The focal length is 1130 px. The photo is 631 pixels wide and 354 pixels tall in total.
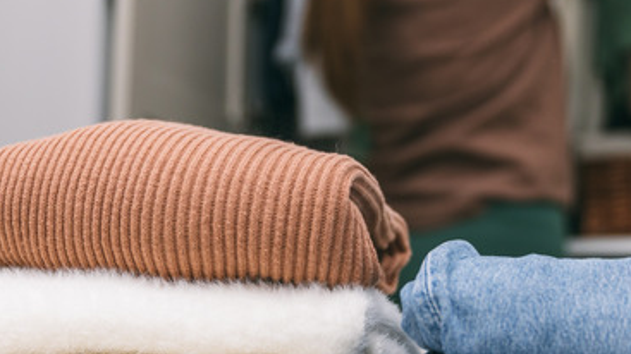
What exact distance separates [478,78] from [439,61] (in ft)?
0.23

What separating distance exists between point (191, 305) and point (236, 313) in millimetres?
25

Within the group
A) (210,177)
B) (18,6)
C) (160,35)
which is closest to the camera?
(210,177)

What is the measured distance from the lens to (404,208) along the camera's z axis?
1.73 m

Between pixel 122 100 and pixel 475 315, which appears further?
pixel 122 100

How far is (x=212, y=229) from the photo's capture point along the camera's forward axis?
2.04ft

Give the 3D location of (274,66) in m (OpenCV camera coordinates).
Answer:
(-0.08, -0.21, 2.12)

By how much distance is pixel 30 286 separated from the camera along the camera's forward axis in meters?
0.65

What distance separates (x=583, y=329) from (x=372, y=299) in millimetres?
161

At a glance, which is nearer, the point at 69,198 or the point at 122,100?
the point at 69,198

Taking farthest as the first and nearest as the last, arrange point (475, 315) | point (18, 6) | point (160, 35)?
point (160, 35) → point (18, 6) → point (475, 315)

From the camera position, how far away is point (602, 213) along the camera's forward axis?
6.63 feet

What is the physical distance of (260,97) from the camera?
2.15 meters

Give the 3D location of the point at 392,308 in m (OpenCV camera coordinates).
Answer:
(0.05, 0.08, 0.69)

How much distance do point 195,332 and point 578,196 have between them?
1534 mm

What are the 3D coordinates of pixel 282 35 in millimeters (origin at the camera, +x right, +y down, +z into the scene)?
(-58, -254, 2048)

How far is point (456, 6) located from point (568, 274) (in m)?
1.25

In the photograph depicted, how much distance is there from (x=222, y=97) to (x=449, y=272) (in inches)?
62.5

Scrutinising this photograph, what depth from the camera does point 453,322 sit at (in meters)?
0.53

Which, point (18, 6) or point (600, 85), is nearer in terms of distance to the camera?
point (18, 6)

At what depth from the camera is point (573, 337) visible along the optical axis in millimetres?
507

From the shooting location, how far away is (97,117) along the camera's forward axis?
5.73 ft

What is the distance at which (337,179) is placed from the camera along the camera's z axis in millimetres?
616
